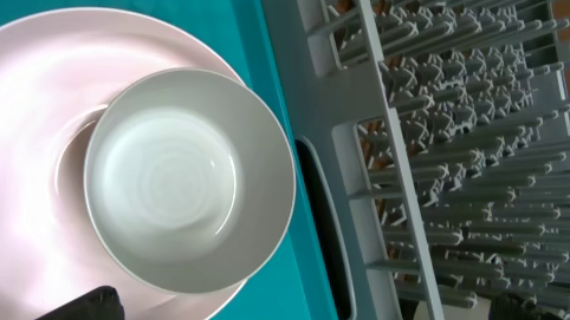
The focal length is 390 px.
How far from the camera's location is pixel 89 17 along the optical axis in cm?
21.0

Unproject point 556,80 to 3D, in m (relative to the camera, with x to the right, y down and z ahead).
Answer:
(0.396, -0.116, 0.536)

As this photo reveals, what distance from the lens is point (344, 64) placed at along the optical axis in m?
0.25

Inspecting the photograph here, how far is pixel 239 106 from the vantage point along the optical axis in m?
0.24

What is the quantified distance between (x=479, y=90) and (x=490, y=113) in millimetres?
33

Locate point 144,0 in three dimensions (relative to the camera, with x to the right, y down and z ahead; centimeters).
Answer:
(-8.7, -10.0, 24.9)

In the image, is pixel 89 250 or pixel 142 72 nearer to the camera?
pixel 89 250

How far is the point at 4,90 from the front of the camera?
0.635 feet

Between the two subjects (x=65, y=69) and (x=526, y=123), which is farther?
(x=526, y=123)

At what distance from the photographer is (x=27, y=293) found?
7.50 inches

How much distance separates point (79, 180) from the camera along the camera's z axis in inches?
8.44

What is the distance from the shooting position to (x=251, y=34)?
0.29 metres

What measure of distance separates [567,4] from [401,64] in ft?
1.11

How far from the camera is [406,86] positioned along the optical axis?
0.37 metres

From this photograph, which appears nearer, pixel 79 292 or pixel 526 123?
pixel 79 292

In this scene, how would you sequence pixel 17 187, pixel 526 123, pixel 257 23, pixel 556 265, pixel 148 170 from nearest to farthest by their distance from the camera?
pixel 17 187
pixel 148 170
pixel 257 23
pixel 556 265
pixel 526 123

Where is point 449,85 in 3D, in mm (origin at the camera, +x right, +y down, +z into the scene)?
(186, -84, 424)

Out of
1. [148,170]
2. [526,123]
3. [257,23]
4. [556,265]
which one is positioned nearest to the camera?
[148,170]

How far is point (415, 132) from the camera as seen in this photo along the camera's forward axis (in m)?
0.37

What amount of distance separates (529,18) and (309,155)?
464 millimetres

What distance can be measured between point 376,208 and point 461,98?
235 millimetres

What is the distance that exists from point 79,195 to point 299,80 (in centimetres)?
15.7

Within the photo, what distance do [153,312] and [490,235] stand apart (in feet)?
1.17
